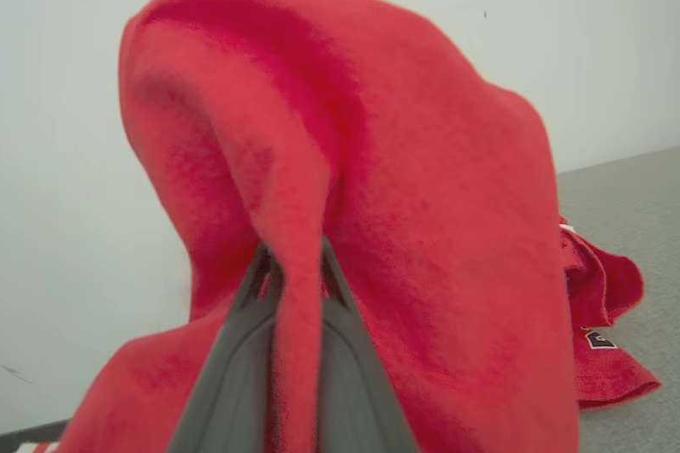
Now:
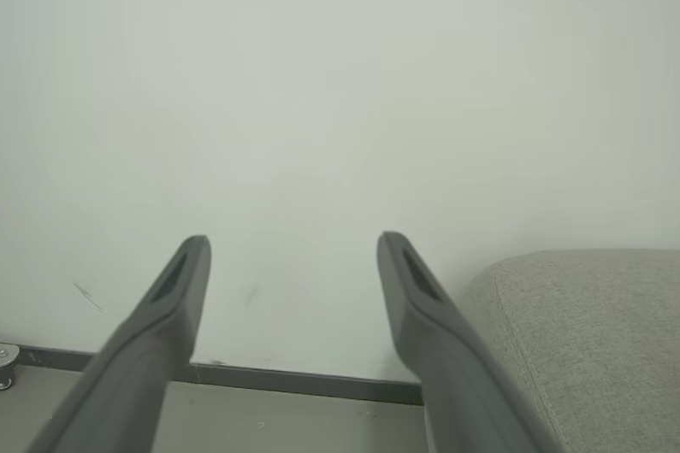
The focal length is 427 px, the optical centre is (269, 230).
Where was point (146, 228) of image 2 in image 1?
[57, 295]
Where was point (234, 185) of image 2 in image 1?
[121, 242]
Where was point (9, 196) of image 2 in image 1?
out of view
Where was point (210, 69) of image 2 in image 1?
[83, 161]
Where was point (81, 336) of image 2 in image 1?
[15, 416]
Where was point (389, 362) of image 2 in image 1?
hidden
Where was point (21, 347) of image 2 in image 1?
out of view
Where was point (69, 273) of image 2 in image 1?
out of view
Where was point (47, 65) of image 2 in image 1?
out of view
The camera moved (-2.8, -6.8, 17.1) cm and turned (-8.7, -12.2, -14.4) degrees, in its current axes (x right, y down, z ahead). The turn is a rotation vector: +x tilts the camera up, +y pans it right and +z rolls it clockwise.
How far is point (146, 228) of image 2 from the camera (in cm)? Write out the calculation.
Match in image 1: (57, 295)
Lens distortion: small
Corrected for the turn = (57, 295) rotated by (8.7, 12.2, 14.4) degrees = (160, 188)
Parallax in y = 188 - 228 = -40 px
Pixels from centre = 188 - 230 = -42 px
Depth = (focal length · move down - pixels from centre · move ahead) / parallax = (427 · (-6.8) - (-42) · 17.1) / (-40) = (-2903.6 - (-718.2)) / (-40) = -2185.4 / (-40) = 54.6 cm
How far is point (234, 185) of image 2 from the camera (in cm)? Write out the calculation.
Match in image 1: (121, 242)
Lens distortion: small
Corrected for the turn = (121, 242) rotated by (8.7, 12.2, 14.4) degrees = (225, 153)
Parallax in y = 153 - 185 = -32 px
Pixels from centre = 153 - 230 = -77 px
Depth = (focal length · move down - pixels from centre · move ahead) / parallax = (427 · (-6.8) - (-77) · 17.1) / (-32) = (-2903.6 - (-1316.7)) / (-32) = -1586.9 / (-32) = 49.6 cm
